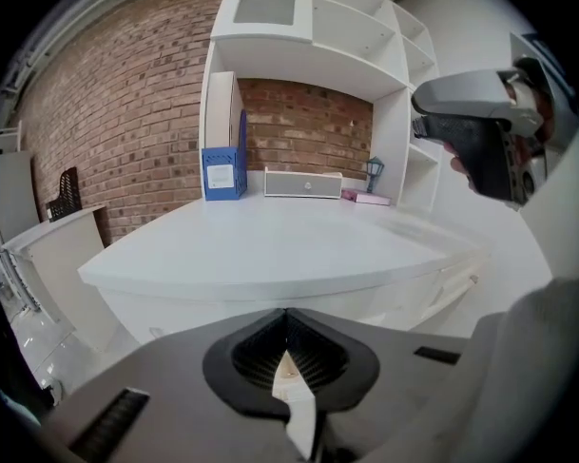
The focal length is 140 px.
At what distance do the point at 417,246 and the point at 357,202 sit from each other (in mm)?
312

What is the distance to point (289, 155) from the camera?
2.146ft

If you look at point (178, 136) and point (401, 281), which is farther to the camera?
point (178, 136)

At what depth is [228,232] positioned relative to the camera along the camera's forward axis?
0.152m

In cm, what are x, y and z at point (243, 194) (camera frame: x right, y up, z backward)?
(-14.5, 11.9, -43.5)

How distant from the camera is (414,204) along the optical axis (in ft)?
2.030

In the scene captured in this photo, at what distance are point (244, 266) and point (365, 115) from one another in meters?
0.981

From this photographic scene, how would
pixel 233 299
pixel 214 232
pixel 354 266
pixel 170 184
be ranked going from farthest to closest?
pixel 170 184 > pixel 214 232 > pixel 354 266 > pixel 233 299

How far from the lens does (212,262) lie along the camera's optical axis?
9.6 cm

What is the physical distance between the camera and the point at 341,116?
61.7 centimetres

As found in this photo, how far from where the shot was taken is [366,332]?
0.210ft

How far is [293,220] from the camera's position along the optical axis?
208 millimetres

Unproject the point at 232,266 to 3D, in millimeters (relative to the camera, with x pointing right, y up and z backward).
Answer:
(-40, -25, -94)

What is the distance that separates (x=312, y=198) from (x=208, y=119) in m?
0.354

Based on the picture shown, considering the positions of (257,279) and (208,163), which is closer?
(257,279)

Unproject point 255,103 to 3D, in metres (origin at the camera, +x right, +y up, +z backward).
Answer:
(-0.153, 0.596, -0.524)

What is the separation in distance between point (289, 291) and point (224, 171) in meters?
0.324

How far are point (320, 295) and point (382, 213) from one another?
0.317 metres

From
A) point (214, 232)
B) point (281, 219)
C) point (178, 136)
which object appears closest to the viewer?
point (214, 232)

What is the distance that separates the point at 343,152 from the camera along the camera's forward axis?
27.44 inches

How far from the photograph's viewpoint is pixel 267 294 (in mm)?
83

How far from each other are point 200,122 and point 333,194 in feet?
1.457
